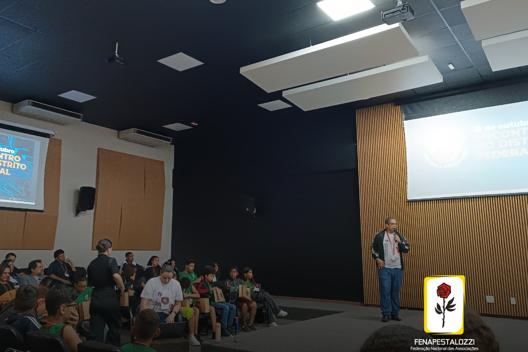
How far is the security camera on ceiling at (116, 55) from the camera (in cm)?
569.1
